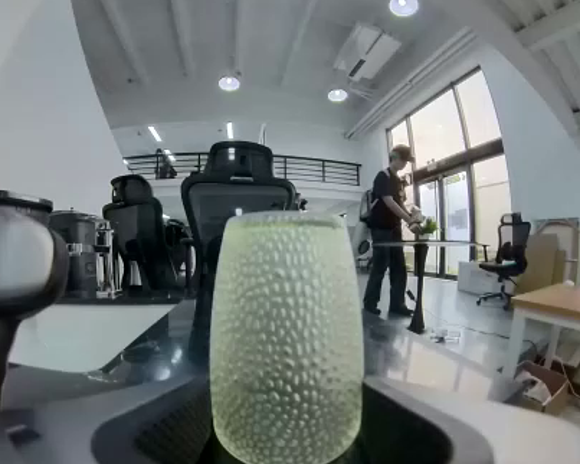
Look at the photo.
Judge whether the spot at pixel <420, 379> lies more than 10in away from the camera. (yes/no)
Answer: no
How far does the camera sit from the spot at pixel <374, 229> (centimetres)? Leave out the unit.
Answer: 198.4
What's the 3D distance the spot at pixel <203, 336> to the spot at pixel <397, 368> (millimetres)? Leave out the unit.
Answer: 201
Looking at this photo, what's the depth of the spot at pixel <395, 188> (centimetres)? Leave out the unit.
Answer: 183.0
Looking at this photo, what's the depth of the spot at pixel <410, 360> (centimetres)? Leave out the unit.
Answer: 15.9
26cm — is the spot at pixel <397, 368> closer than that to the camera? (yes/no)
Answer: yes
